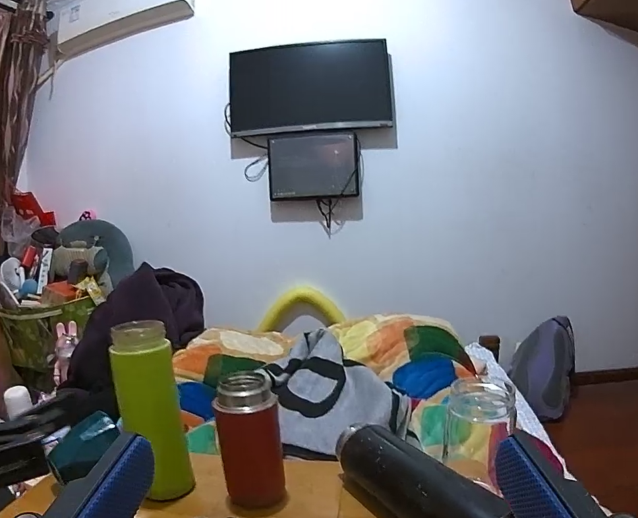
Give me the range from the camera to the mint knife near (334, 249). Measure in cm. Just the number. Can't see any mint knife
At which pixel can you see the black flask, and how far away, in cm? (430, 503), 26.7 centimeters
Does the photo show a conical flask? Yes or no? No
